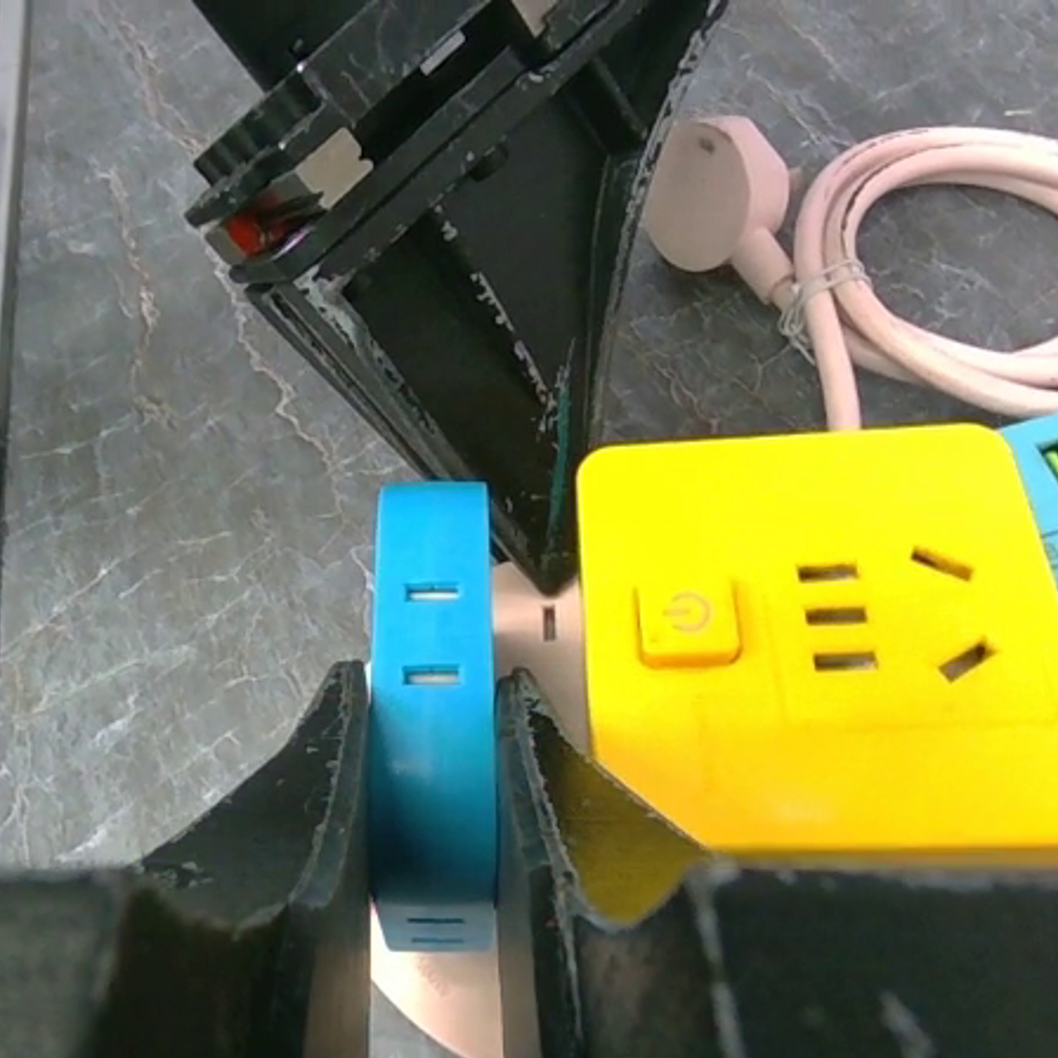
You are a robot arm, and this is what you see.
Determine if the yellow cube @ (x=825, y=662) sits right or left of the flat blue plug in the picture.

right

Would the flat blue plug be too wide for fingers opened to 3.2 centimeters?

no

